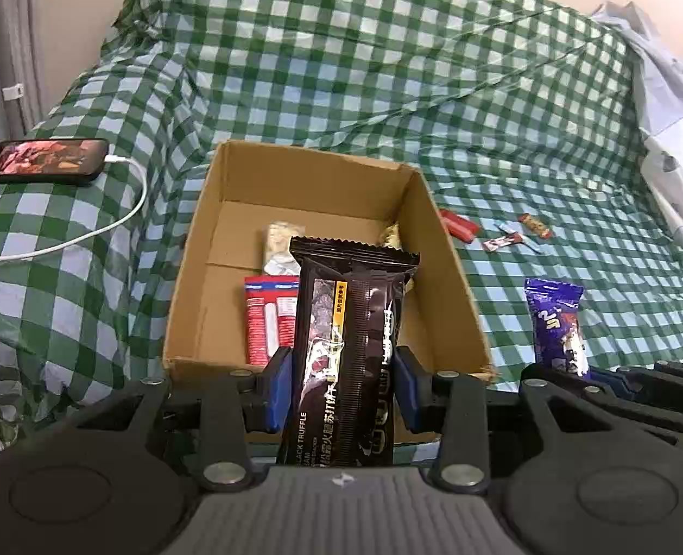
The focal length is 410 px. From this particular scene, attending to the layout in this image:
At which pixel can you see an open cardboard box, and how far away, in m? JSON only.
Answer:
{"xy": [458, 275], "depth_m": 0.416}

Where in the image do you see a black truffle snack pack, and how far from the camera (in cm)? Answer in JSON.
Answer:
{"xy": [349, 351], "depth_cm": 14.4}

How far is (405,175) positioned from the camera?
1.813 feet

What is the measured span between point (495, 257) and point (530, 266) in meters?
0.071

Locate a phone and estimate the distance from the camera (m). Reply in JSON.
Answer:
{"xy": [43, 162], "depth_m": 0.330}

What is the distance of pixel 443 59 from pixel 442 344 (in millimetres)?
621

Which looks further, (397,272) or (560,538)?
(397,272)

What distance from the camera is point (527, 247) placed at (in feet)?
2.263

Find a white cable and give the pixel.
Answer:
(112,158)

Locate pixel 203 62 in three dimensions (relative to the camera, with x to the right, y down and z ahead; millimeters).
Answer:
(-268, -411, 669)

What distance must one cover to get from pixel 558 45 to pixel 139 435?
1056 mm

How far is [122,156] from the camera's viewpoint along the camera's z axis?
0.426 metres

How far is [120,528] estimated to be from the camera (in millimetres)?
43

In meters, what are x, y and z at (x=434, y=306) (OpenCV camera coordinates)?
(0.108, 0.034, 0.461)

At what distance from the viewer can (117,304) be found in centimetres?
36.6

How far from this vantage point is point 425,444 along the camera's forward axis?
41.3 centimetres

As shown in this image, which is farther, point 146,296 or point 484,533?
point 146,296

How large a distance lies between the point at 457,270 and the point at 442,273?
0.120 feet

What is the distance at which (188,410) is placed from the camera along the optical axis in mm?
89

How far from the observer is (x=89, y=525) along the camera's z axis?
4.2 centimetres

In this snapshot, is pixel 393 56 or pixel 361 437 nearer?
pixel 361 437

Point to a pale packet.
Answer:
(280, 240)
